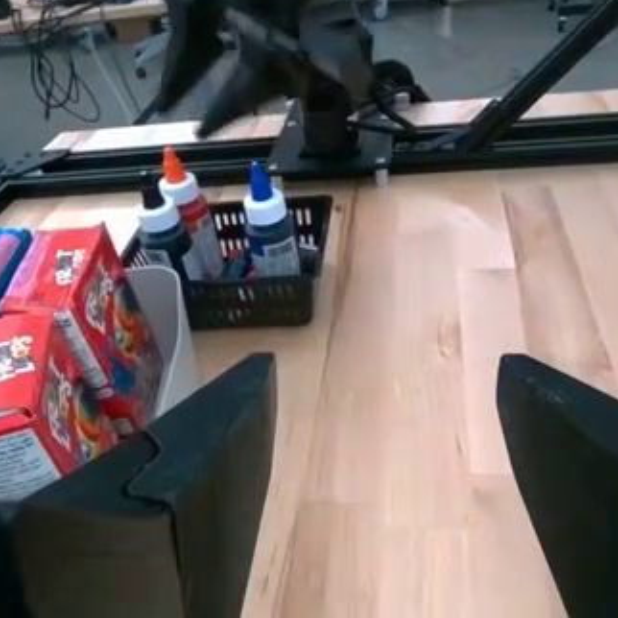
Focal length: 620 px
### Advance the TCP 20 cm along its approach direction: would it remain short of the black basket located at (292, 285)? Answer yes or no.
Yes.

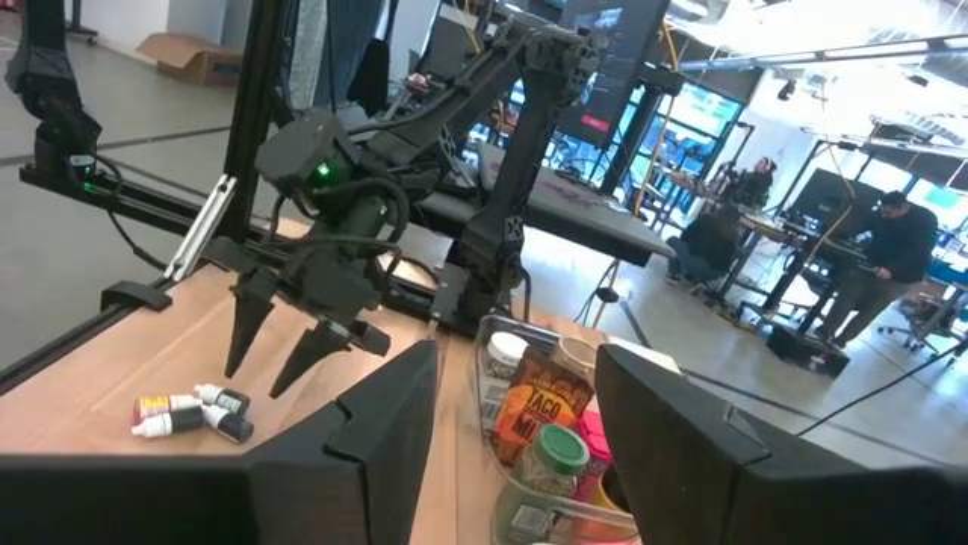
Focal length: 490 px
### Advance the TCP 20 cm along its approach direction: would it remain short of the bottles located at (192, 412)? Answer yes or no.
Yes.

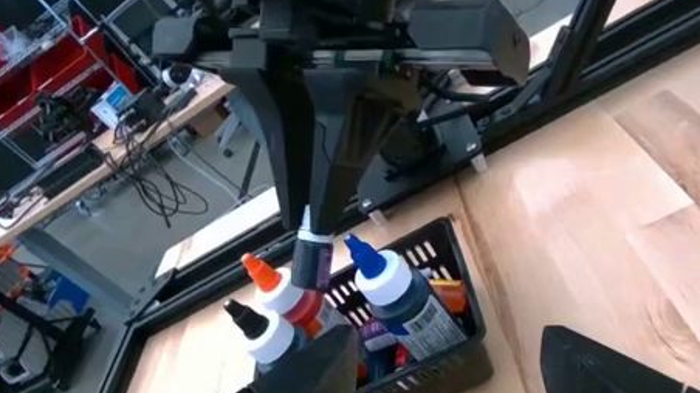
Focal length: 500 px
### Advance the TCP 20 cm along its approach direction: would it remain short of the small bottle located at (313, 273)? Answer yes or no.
No.

